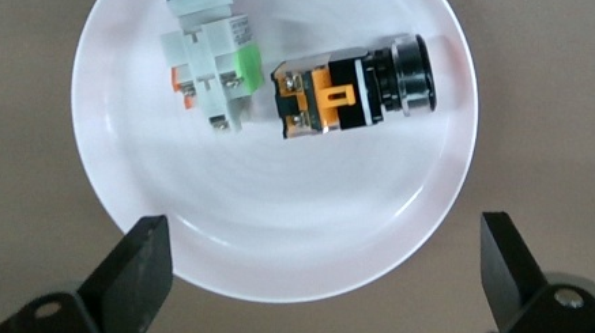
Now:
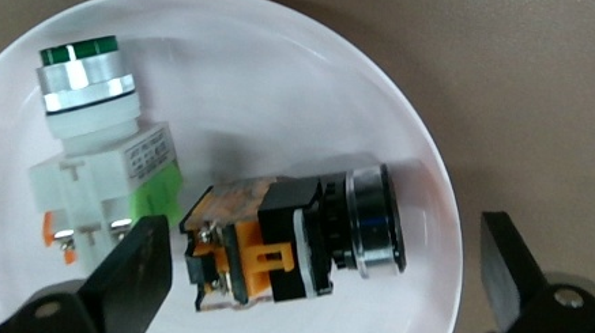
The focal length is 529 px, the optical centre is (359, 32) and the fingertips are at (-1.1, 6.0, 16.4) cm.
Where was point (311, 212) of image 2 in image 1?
[367, 61]
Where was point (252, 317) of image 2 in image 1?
[325, 143]
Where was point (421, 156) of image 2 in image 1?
[446, 33]
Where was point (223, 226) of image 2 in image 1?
[303, 73]
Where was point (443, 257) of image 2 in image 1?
[463, 107]
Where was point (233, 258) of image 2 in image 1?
[310, 97]
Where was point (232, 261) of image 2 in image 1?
[309, 100]
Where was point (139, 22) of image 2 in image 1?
out of view
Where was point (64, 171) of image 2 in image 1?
[187, 36]
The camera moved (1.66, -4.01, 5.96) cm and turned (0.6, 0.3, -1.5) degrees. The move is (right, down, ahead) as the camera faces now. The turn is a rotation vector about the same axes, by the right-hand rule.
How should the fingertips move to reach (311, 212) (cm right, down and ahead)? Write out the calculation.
Match in image 1: (367, 61)
Lens distortion: small
Without the rotation = (367, 61) rotated by (-0.6, -0.3, 1.5) degrees = (363, 67)
Parallax in y = 67 - 212 = -145 px
Pixels from centre = 67 - 32 = 35 px
Depth = (focal length * move down - pixels from centre * move ahead) / parallax = (529 * (-4.01) - 35 * 5.96) / (-145) = (-2121.29 - 208.6) / (-145) = -2329.89 / (-145) = 16.1 cm
Right of the camera = (x - centre x) * depth / focal length = (311 - 359) * 16.1 / 529 = -1.5 cm
Down from the camera = (y - centre y) * depth / focal length = (212 - 32) * 16.1 / 529 = 5.5 cm
From the fingertips = (right, down, depth) - fingertips = (-1.5, 5.5, 16.1) - (-1.1, 6.0, 16.4) = (-0.4, -0.5, -0.3) cm
Would the fingertips close on that exact spot? yes
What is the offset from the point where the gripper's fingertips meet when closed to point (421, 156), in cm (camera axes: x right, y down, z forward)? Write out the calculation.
Match in image 1: (446, 33)
Lens distortion: small
Without the rotation = (446, 33) rotated by (-0.6, -0.3, 1.5) degrees = (443, 41)
Parallax in y = 41 - 156 = -115 px
Pixels from centre = 41 - 32 = 9 px
Depth = (focal length * move down - pixels from centre * move ahead) / parallax = (529 * (-4.01) - 9 * 5.96) / (-115) = (-2121.29 - 53.64) / (-115) = -2174.93 / (-115) = 18.9 cm
Right of the camera = (x - centre x) * depth / focal length = (421 - 359) * 18.9 / 529 = 2.2 cm
Down from the camera = (y - centre y) * depth / focal length = (156 - 32) * 18.9 / 529 = 4.4 cm
From the fingertips = (right, down, depth) - fingertips = (2.2, 4.4, 18.9) - (-1.1, 6.0, 16.4) = (3.3, -1.6, 2.5) cm
Would the fingertips close on that exact spot? no
